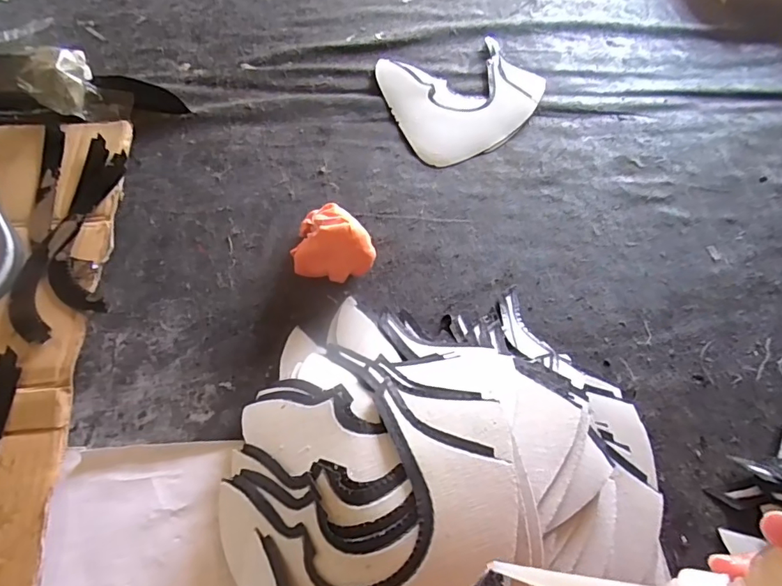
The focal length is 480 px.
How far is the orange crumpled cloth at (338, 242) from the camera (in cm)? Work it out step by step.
Endpoints: (290, 252), (376, 253)
True size ≈ 7.2 cm
Apparent size = √((376 − 290)² + (253 − 252)²) = 86 px
Depth = focal length × true size / apparent size = 480 × 7.2 / 86 = 40.2 cm
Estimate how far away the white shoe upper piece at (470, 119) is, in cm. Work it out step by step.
Endpoints: (390, 113), (546, 81)
True size ≈ 18.3 cm
Apparent size = √((546 − 390)² + (113 − 81)²) = 159 px
Depth = focal length × true size / apparent size = 480 × 18.3 / 159 = 55.2 cm
